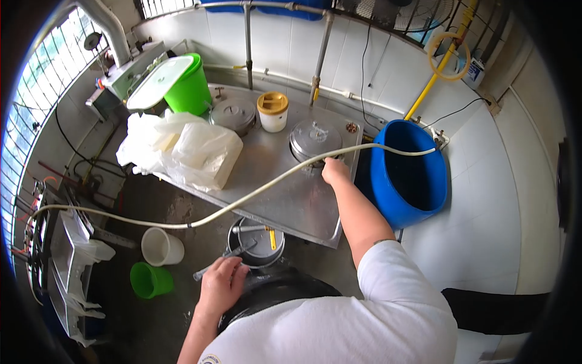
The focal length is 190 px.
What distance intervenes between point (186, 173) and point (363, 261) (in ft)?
2.102

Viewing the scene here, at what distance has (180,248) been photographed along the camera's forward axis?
1.288 meters

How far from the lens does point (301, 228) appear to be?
0.732 metres

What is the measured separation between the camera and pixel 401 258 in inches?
10.15

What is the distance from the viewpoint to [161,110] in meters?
1.073

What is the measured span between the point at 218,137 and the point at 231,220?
934mm

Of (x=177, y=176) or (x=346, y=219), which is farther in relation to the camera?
(x=177, y=176)

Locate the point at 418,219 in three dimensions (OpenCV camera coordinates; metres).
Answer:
(0.717, 0.184, 0.824)

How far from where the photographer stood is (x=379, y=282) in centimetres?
23.9

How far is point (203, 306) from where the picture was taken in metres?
0.300

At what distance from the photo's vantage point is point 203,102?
821 mm

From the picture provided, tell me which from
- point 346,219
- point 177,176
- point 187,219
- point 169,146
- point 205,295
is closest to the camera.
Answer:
point 205,295

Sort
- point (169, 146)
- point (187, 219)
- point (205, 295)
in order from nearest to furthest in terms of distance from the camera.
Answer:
point (205, 295), point (169, 146), point (187, 219)

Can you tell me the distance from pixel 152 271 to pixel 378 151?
1729mm

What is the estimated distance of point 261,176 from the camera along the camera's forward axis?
81.1cm

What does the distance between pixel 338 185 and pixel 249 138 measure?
53.9cm

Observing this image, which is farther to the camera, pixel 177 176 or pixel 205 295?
pixel 177 176

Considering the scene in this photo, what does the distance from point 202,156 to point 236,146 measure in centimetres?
16.2

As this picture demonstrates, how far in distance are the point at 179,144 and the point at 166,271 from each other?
3.798 feet

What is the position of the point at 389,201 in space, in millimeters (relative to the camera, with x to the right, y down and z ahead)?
(479, 73, 783)

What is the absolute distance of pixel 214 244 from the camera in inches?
58.58

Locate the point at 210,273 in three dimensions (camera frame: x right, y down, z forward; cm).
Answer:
(-15.6, 18.1, 32.9)
